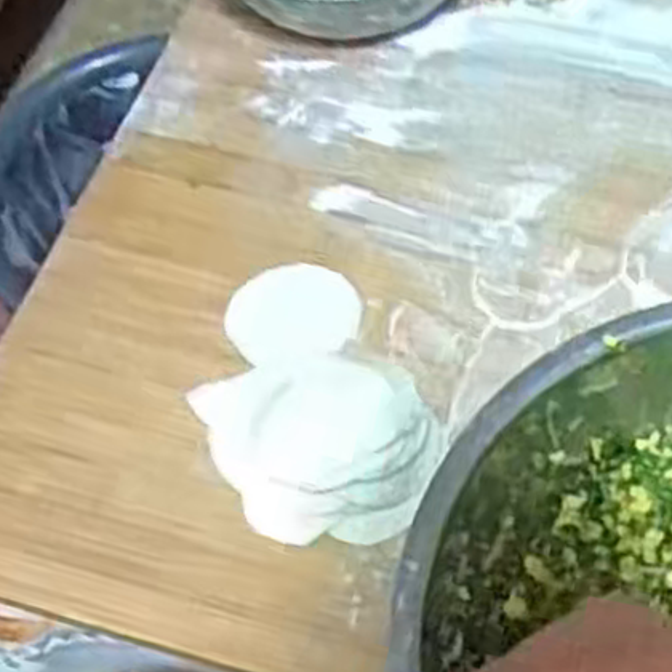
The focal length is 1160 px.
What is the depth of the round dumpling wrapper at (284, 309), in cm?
53.5
